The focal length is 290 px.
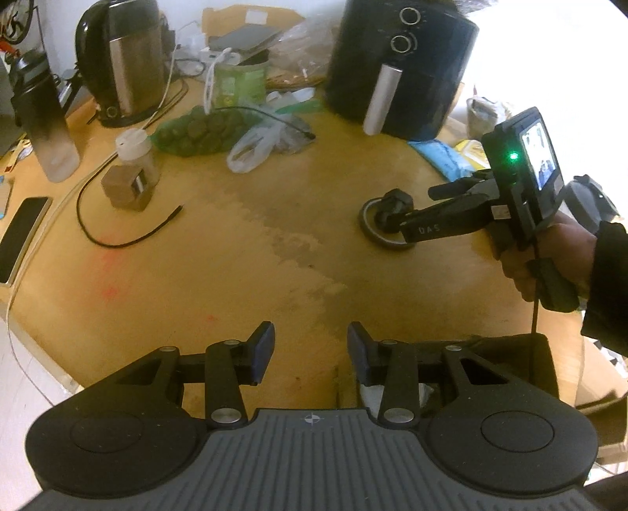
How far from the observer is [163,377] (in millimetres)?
72

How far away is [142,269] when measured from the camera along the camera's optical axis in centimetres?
29.0

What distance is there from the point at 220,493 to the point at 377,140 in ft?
1.809

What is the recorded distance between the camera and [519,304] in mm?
348

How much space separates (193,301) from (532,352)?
37.7 cm

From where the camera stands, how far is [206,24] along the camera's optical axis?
0.656 m

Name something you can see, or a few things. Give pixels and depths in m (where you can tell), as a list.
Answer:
- kettle (125,59): 0.340 m
- small jar (135,153): 0.298 m
- bottle (42,114)
- block (394,198): 0.356 m
- black cable (121,245)
- dark box (510,365)

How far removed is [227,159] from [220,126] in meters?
0.061

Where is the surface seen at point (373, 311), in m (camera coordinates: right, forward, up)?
(0.067, 0.310, -0.053)

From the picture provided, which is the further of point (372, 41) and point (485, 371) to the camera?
point (372, 41)

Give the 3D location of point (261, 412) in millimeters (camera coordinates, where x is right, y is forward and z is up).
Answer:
(-12, 62, -35)

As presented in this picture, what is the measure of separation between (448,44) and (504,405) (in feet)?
1.698

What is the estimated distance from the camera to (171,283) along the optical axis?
288 mm

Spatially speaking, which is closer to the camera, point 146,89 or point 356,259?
point 356,259

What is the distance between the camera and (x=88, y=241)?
29.3 centimetres

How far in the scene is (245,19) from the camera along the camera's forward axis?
65.2cm

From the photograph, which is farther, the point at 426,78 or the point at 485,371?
the point at 426,78

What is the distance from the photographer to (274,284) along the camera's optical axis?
0.308 m
